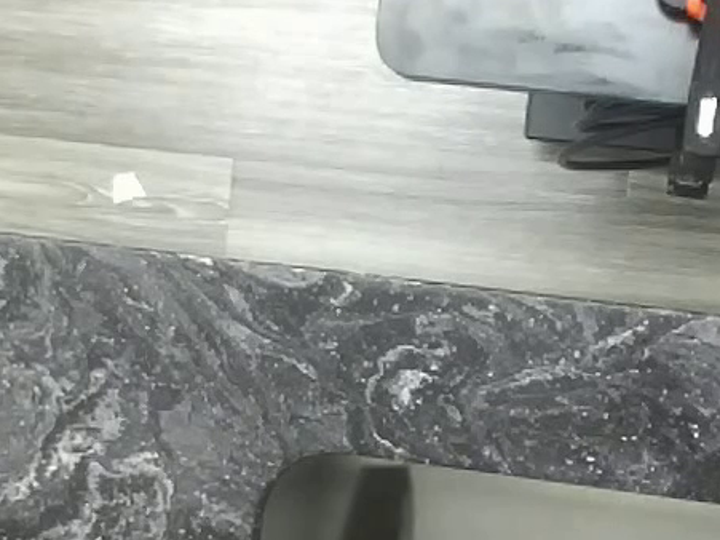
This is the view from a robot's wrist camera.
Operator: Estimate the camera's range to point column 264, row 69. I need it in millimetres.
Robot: 1477
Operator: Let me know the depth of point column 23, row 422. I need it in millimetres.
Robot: 606
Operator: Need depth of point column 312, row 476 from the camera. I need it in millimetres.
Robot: 577
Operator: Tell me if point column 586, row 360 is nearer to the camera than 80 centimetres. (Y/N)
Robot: Y.
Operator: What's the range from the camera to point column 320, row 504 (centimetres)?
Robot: 58.7
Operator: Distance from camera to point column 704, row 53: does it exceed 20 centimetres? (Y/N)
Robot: Y.
